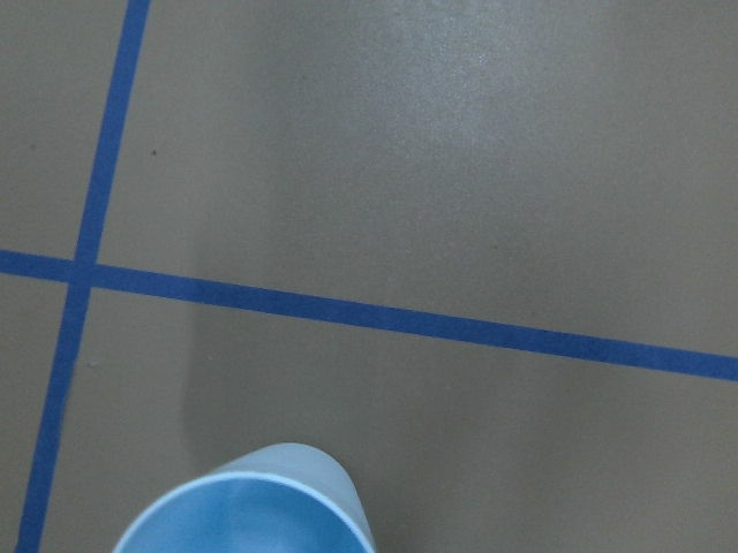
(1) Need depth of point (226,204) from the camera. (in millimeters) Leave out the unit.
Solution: 231
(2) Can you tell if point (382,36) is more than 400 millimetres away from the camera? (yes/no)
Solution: no
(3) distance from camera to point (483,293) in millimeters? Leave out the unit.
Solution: 228
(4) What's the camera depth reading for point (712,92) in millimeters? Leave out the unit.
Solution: 234
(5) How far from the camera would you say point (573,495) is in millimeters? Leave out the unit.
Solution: 221
